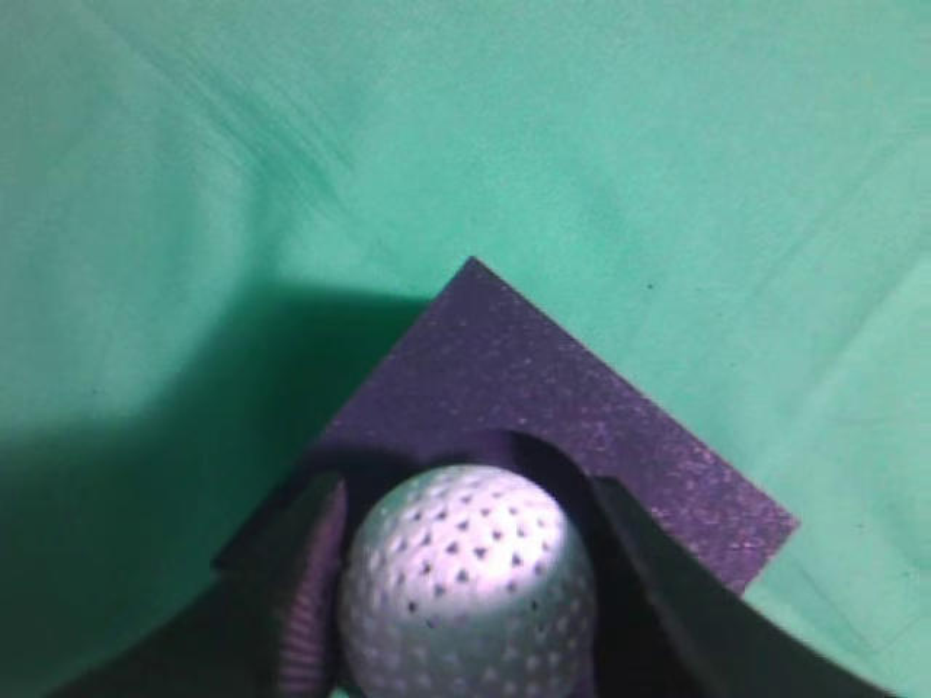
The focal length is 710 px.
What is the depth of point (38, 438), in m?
0.24
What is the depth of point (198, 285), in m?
0.24
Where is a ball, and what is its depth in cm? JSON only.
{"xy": [469, 585], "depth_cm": 9.3}
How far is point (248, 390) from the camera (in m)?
0.23
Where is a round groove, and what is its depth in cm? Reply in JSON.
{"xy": [531, 451], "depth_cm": 14.0}
